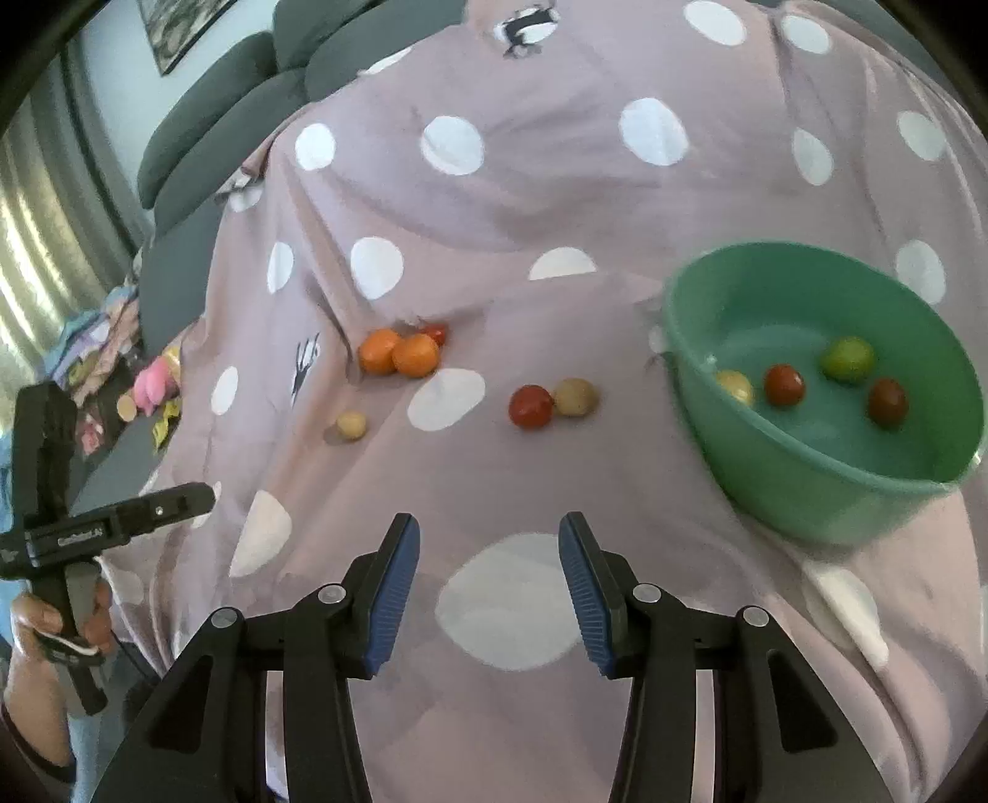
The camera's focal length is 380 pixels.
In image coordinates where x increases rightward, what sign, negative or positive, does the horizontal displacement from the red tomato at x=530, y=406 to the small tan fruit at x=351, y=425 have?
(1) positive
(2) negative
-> 2
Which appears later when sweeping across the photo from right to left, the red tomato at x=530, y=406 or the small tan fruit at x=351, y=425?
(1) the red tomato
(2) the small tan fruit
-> 2
